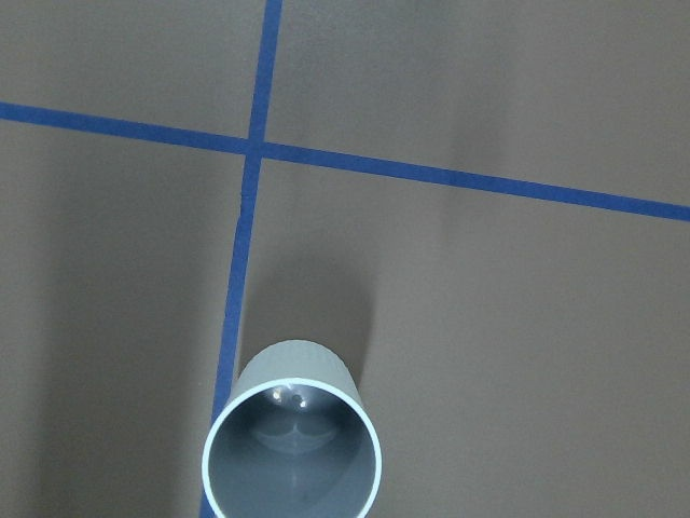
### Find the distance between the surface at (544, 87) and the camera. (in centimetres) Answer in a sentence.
Relative to the camera, the surface at (544, 87) sits at a depth of 32.9 centimetres.

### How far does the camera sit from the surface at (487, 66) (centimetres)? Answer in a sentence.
In this image, the depth of the surface at (487, 66) is roughly 32.5 centimetres.

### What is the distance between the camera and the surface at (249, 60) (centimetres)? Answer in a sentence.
From the viewpoint of this photo, the surface at (249, 60) is 31.1 centimetres away.

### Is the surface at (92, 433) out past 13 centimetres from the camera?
Yes.

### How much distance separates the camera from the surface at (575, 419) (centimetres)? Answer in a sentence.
The z-distance from the camera to the surface at (575, 419) is 34.4 centimetres.

